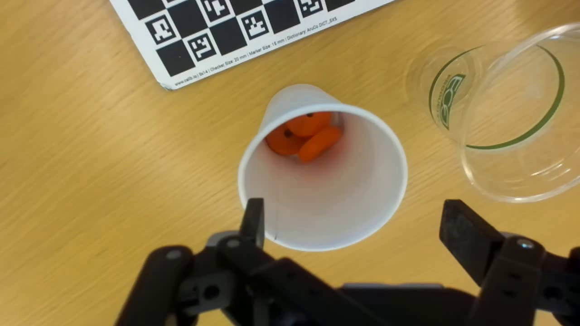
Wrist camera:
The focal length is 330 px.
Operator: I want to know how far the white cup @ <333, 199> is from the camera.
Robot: Approx. 0.223 metres.
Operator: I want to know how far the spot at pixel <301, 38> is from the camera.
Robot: Approx. 0.243 metres.
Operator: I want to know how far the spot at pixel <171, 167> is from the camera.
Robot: Approx. 0.280 metres.
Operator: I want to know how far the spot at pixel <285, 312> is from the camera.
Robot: Approx. 0.084 metres.
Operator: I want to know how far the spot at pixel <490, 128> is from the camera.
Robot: Approx. 0.292 metres.
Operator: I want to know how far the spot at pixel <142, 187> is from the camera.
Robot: Approx. 0.286 metres.
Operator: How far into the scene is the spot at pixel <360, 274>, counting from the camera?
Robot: Approx. 0.358 metres.
